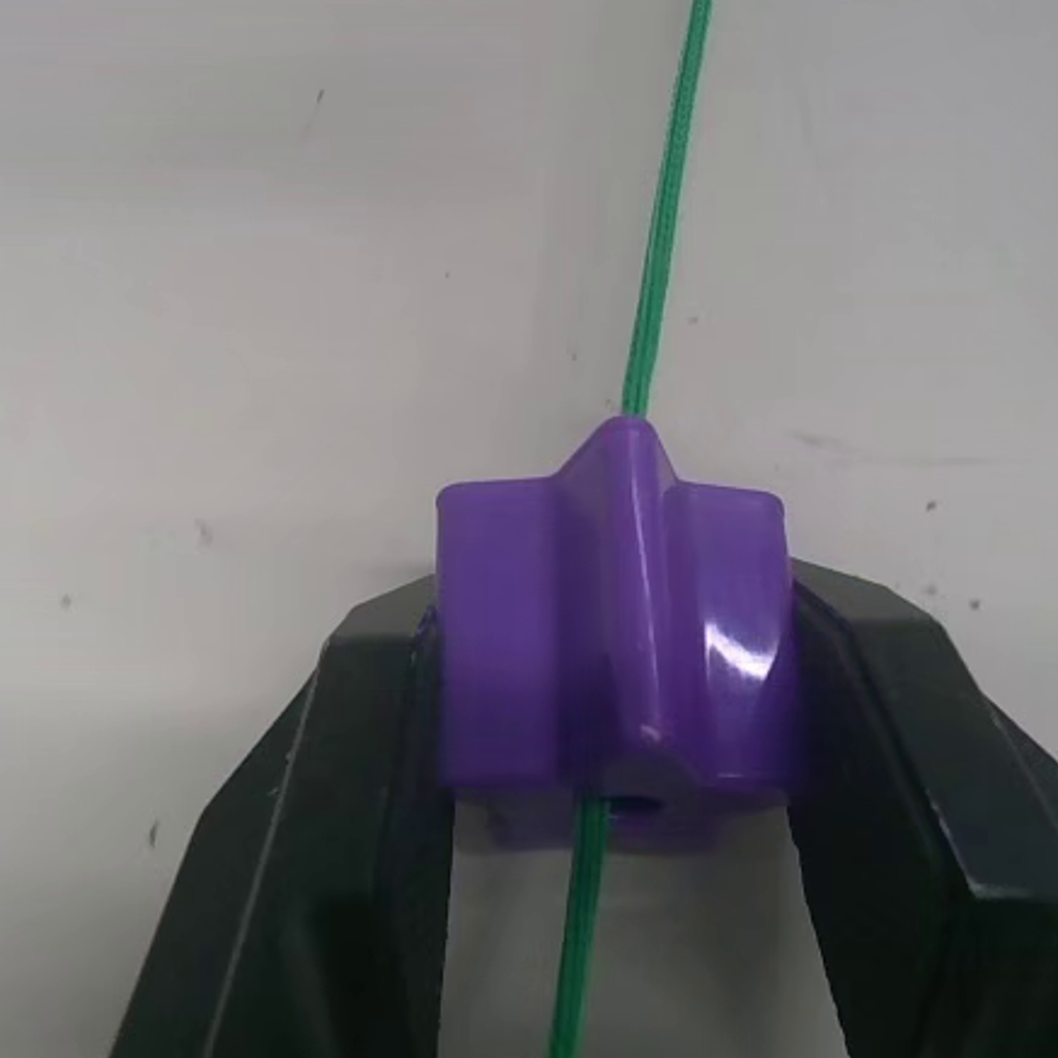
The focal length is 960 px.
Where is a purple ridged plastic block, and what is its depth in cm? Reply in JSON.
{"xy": [611, 589], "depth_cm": 7.6}
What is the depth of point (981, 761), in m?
0.063
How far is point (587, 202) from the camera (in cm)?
13.1
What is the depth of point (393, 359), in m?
0.126
